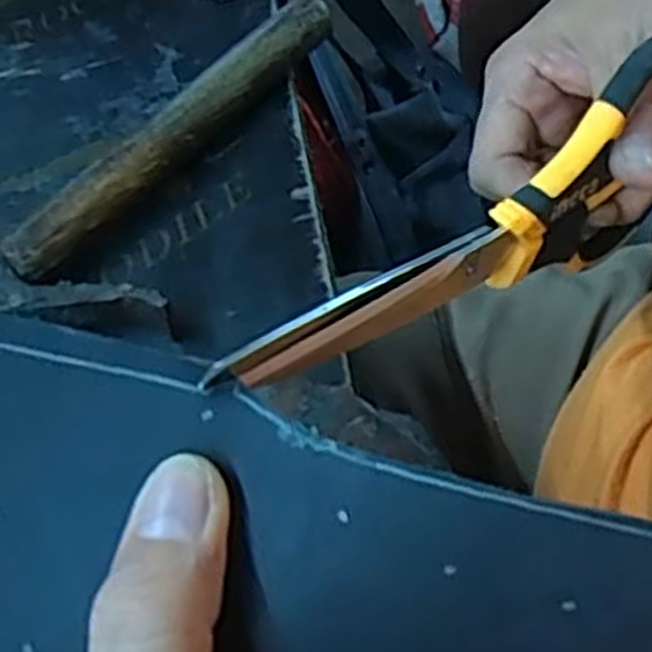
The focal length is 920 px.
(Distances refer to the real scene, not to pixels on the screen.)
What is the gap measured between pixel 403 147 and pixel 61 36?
48.9 centimetres

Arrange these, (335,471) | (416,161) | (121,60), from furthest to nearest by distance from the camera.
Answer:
(416,161) > (121,60) > (335,471)

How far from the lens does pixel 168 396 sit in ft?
0.658

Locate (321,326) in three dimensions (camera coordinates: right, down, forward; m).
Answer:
(-0.001, -0.001, 0.218)

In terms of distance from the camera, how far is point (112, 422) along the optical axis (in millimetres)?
201

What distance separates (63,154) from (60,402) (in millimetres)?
214

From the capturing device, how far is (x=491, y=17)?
3.640 feet

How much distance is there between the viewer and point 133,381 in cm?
20.2

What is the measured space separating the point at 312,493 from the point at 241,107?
22.1 cm

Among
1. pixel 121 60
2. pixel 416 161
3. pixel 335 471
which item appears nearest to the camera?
pixel 335 471

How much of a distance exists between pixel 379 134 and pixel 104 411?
0.684 metres

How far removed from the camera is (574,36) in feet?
0.965

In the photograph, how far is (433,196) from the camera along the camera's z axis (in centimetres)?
92.0

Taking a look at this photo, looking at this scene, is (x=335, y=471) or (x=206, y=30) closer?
(x=335, y=471)

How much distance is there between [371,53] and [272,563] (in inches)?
30.02

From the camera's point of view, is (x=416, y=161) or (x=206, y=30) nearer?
(x=206, y=30)

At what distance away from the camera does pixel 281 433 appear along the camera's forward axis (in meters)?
0.196

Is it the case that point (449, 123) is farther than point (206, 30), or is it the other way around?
point (449, 123)

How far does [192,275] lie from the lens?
1.156ft

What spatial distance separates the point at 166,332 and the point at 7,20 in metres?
0.198

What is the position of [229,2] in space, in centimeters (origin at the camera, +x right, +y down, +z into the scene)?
(-4.6, -15.1, 42.4)

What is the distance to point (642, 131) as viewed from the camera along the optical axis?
26.3cm

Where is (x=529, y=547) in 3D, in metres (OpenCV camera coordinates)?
(0.040, 0.043, 0.186)
